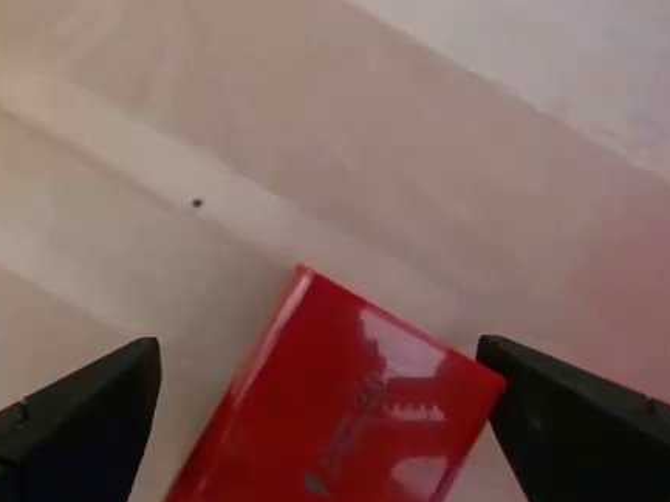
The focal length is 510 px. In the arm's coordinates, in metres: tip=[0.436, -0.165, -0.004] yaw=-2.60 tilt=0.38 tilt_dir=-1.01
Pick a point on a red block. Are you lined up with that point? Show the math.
Red block: pixel (322, 467)
Where the gripper would land: (326, 360)
Error right in the picture ≈ -0.002 m
Error up in the picture ≈ -0.015 m
Picture right, in the arm's axes = (cos(yaw), sin(yaw)) = (cos(-2.60), sin(-2.60)) = (-0.857, -0.516)
Picture up, in the arm's axes = (-sin(yaw), cos(yaw)) = (0.516, -0.857)
Move = error right × picture right + error up × picture up = -0.002 × (-0.857, -0.516) + (-0.015) × (0.516, -0.857) = (-0.006, 0.014) m
Goal = tip + move = (0.436, -0.165) + (-0.006, 0.014) = (0.430, -0.151) m
Length of the move = √((-0.006)² + 0.014²) = 0.015 m
Lined up (within 0.02 m)? 0.015 < 0.02, so yes
